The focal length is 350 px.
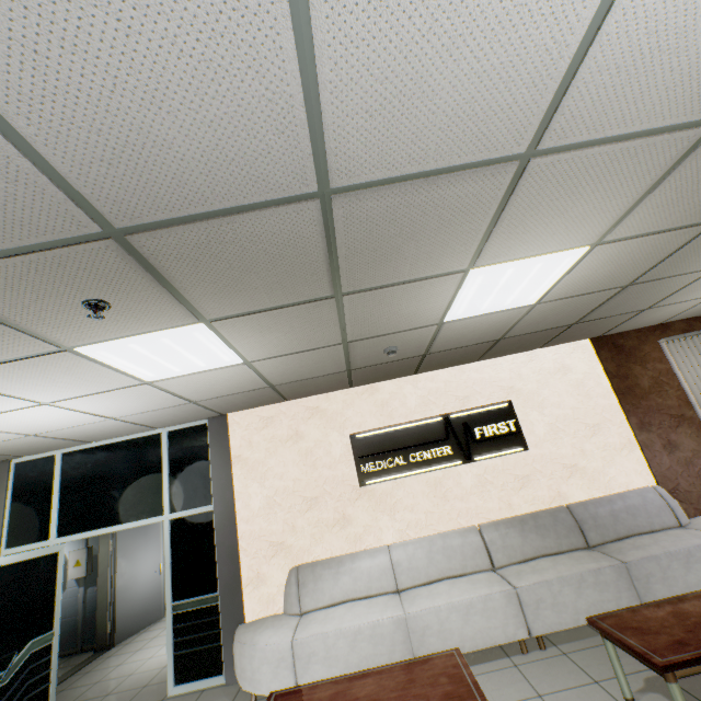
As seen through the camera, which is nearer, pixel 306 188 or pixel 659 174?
pixel 306 188

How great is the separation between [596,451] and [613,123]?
15.7 ft

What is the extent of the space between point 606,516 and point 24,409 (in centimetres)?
677

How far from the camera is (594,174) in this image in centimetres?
192

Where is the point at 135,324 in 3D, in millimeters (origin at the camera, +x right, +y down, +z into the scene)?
(-1481, -177, 2412)

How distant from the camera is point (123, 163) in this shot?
4.34 ft

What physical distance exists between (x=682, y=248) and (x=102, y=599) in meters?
10.1

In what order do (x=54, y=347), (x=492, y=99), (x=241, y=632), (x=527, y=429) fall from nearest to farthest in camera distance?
(x=492, y=99)
(x=54, y=347)
(x=241, y=632)
(x=527, y=429)

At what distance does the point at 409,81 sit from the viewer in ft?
4.11

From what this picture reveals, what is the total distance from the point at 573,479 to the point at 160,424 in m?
5.94

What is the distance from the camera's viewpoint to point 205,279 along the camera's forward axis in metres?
2.10

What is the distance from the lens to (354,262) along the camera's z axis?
2.24 metres

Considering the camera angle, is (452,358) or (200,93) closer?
(200,93)

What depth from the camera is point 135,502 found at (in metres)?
5.06

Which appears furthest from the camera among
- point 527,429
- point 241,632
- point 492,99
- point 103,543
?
point 103,543

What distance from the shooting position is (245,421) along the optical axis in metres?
5.32

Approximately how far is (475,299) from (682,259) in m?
2.02

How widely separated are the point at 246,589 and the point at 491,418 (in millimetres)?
4074

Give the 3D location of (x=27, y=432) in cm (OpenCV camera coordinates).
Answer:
(-385, 97, 418)

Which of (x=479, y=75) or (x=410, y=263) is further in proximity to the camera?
(x=410, y=263)

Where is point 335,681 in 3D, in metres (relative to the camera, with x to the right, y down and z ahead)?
(-0.12, 2.66, 2.81)

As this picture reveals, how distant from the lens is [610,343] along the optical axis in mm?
5512

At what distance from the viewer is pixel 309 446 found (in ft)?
17.0
